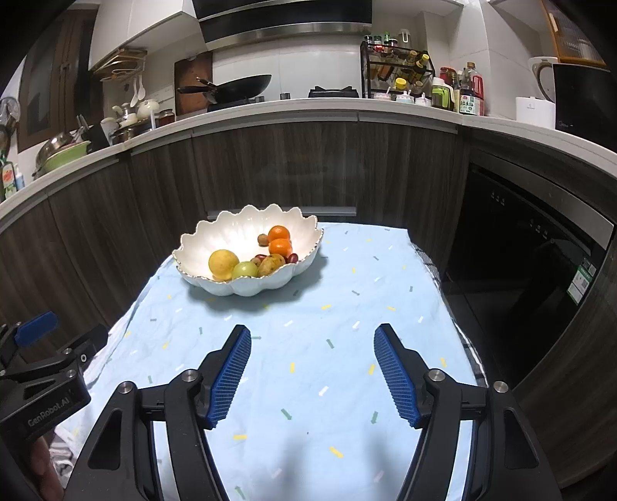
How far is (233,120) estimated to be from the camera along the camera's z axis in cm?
65.5

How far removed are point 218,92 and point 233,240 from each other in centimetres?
73.7

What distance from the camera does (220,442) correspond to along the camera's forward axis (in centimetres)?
18.3

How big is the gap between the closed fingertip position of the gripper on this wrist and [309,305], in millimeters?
234

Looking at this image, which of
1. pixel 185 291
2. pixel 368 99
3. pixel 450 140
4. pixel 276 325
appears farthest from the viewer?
pixel 450 140

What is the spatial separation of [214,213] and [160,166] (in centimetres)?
31.3

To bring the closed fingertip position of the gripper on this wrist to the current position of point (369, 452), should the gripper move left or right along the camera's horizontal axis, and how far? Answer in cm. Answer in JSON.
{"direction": "right", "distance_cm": 5.5}

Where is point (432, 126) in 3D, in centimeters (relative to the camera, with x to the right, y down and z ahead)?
(39.8, -45.9, 61.2)

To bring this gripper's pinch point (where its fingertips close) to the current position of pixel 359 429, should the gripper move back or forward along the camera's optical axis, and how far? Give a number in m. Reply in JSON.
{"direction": "forward", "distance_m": 0.069}

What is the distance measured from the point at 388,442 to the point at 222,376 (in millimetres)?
203

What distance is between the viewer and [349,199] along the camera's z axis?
799 mm

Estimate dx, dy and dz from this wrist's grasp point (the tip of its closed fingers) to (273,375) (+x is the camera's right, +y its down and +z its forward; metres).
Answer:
(-0.046, 0.095, 0.132)

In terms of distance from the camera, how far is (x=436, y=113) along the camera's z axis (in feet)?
1.861

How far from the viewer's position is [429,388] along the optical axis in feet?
0.224

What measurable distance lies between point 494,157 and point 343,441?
74.3cm

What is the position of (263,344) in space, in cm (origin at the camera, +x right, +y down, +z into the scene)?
(-6.4, 10.6, 30.3)

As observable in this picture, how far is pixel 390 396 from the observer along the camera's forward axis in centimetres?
22.7

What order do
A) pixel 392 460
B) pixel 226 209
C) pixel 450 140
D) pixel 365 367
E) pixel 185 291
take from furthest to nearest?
pixel 226 209 > pixel 450 140 > pixel 185 291 > pixel 365 367 > pixel 392 460

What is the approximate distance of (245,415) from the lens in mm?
215

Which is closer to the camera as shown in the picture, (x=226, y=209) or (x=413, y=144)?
(x=413, y=144)

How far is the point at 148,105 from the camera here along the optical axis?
0.907 m

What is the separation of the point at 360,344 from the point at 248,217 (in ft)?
1.264

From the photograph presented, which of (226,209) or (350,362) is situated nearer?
(350,362)

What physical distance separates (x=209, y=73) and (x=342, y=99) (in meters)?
0.953

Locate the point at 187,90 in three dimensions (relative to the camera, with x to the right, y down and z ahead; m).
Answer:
(-0.458, -0.645, 0.605)

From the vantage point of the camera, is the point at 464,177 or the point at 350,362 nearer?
the point at 350,362

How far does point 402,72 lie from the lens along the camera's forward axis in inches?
30.88
